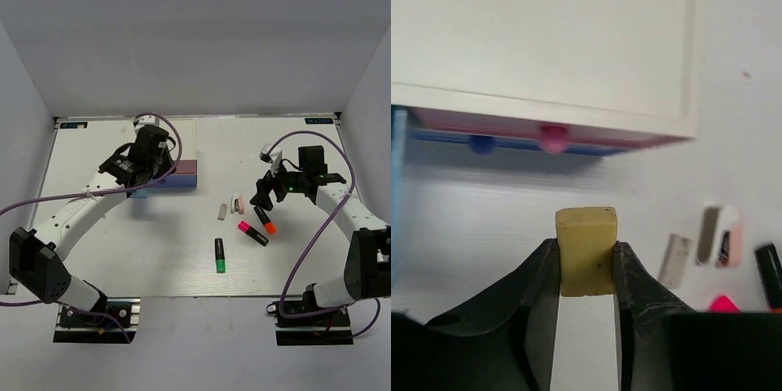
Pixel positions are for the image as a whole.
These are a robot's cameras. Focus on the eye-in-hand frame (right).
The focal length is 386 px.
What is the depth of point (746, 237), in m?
0.431
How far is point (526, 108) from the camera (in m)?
0.190
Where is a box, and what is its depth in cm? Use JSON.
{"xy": [491, 36], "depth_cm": 18.4}
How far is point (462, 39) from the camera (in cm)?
17.9
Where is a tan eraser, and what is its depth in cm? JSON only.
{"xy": [586, 247], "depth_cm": 13.8}
